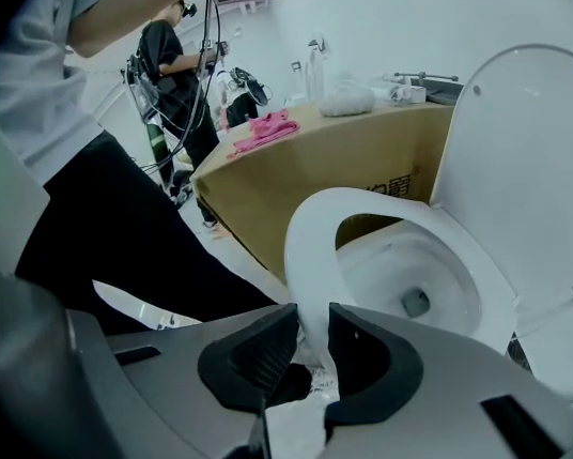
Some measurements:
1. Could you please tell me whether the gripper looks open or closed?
The gripper looks slightly open, with its jaws around the rim of the seat.
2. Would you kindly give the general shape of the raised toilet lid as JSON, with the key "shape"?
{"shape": "oval"}
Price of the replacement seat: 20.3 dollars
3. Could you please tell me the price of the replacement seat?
20.3 dollars
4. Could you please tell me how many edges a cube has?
A cube has 12 edges.
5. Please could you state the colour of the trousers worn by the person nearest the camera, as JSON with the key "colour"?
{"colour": "black"}
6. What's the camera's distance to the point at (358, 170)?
~14.3 in.
